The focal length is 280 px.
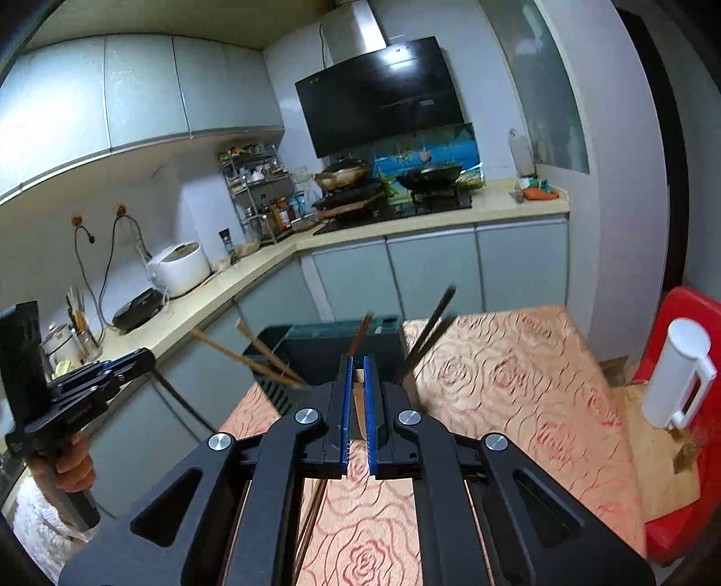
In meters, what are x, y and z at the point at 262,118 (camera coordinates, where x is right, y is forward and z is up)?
(-0.565, 1.339, 1.056)

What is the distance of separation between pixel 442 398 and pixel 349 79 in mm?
1527

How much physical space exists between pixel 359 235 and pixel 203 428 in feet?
3.108

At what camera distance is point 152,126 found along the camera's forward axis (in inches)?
28.87

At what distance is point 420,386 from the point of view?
16.72 inches

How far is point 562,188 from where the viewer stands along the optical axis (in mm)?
786

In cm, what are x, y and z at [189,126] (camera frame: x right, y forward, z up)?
(-75.9, 90.4, 76.1)

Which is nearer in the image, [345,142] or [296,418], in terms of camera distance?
[296,418]

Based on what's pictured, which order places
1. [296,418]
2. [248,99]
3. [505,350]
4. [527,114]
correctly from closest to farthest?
[296,418] < [505,350] < [527,114] < [248,99]

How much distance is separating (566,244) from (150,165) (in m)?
1.875

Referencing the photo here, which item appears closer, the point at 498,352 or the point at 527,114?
the point at 498,352

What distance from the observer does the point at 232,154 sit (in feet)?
4.076

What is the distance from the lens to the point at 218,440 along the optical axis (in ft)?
0.209

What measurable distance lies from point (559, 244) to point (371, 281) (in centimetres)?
81.3

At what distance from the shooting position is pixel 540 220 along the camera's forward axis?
2.733ft

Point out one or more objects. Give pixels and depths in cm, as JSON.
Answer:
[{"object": "dark utensil holder", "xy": [315, 355], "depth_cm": 35.1}]

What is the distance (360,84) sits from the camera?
3.770ft

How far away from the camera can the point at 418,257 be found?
3.572 feet
